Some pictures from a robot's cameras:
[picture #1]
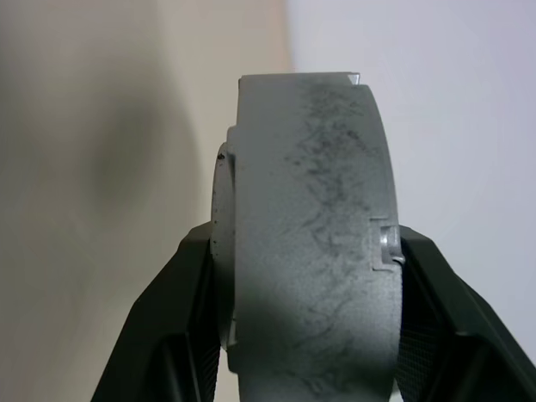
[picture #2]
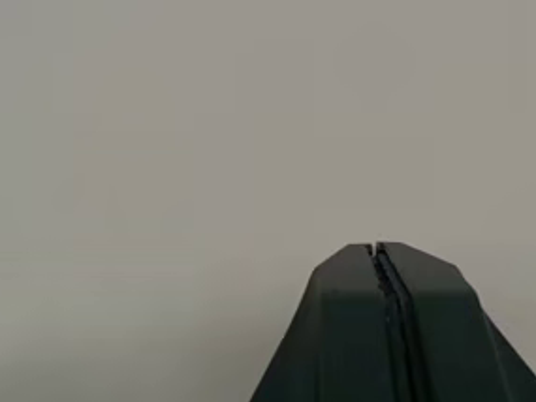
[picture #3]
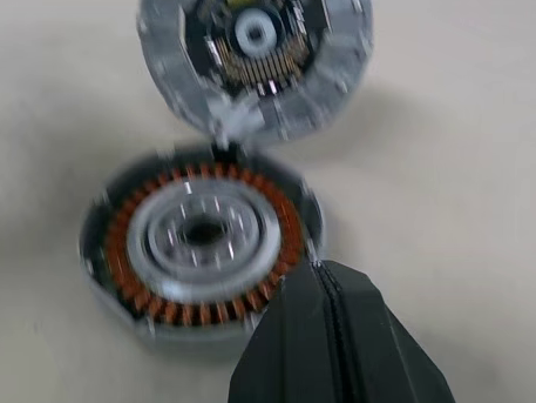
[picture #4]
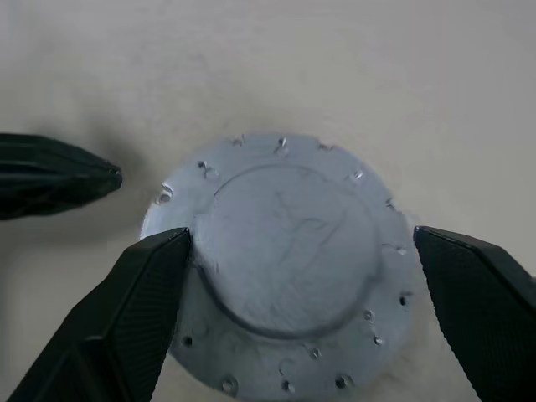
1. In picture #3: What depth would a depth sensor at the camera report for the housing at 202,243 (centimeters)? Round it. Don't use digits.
eighteen centimetres
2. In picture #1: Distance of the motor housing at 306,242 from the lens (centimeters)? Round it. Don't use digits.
six centimetres
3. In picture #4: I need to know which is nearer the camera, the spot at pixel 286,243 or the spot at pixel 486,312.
the spot at pixel 486,312
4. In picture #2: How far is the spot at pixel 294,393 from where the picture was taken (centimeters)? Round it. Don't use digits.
seven centimetres
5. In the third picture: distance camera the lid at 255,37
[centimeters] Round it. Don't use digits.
nineteen centimetres
